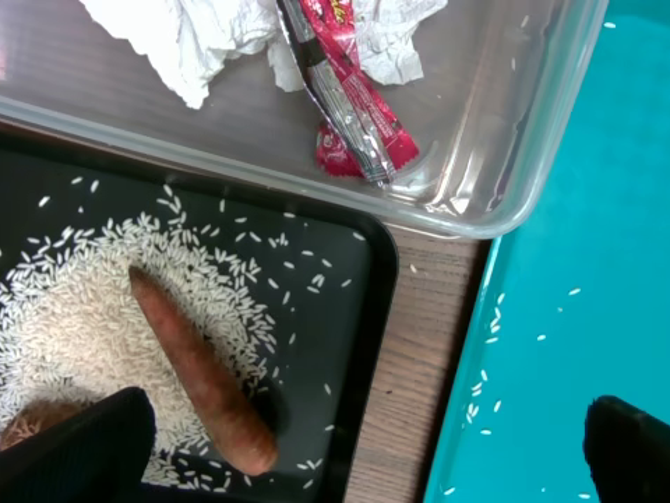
black tray pixel: (x=344, y=308)
pixel of the orange-brown stick: (x=196, y=369)
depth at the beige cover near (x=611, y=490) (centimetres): Not in frame.
